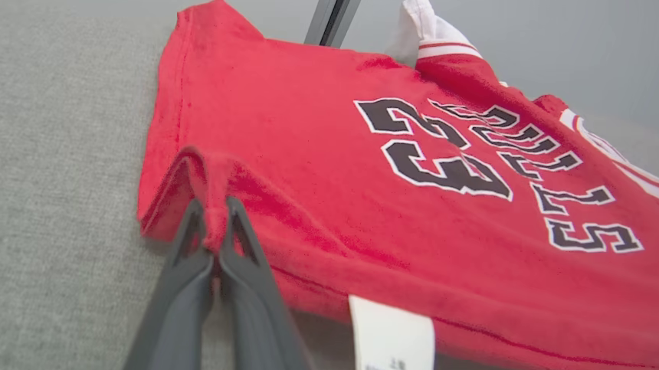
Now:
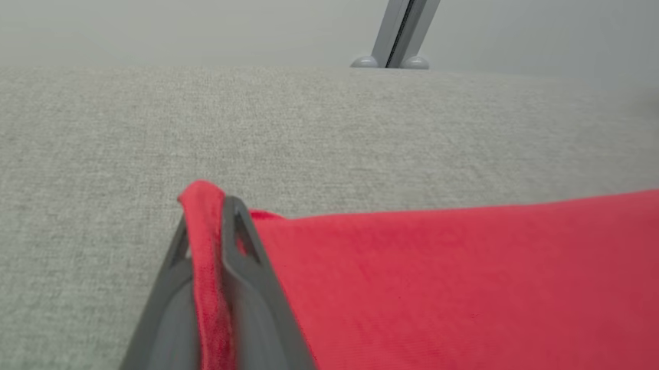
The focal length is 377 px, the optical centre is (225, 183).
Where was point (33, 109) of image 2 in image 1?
[53, 11]
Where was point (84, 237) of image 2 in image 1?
[81, 54]
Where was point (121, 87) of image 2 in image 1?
[105, 11]
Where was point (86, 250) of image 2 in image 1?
[81, 57]
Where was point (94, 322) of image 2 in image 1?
[83, 74]
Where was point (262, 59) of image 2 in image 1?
hidden
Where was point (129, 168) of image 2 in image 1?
[105, 38]
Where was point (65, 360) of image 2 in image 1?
[70, 80]
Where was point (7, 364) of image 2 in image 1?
[46, 77]
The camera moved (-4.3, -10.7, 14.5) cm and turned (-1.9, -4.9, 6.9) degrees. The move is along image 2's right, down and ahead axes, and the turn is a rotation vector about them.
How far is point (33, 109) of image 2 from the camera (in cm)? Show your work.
Same point in image 1: (53, 11)
Lens distortion: small
With the camera's turn undone = (53, 11) rotated by (1.9, 4.9, -6.9) degrees = (69, 22)
Parallax in y = 22 − 109 = -87 px
Pixels from centre = 22 − 183 = -161 px
Depth = (focal length × move down − pixels from centre × move ahead) ÷ parallax = (377 × (-10.7) − (-161) × 14.5) ÷ (-87) = (-4033.9 − (-2334.5)) ÷ (-87) = -1699.4 ÷ (-87) = 19.5 cm
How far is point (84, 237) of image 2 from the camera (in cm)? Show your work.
Same point in image 1: (81, 54)
Lens distortion: small
With the camera's turn undone = (81, 54) rotated by (1.9, 4.9, -6.9) degrees = (101, 60)
Parallax in y = 60 − 237 = -177 px
Pixels from centre = 60 − 183 = -123 px
Depth = (focal length × move down − pixels from centre × move ahead) ÷ parallax = (377 × (-10.7) − (-123) × 14.5) ÷ (-177) = (-4033.9 − (-1783.5)) ÷ (-177) = -2250.4 ÷ (-177) = 12.7 cm
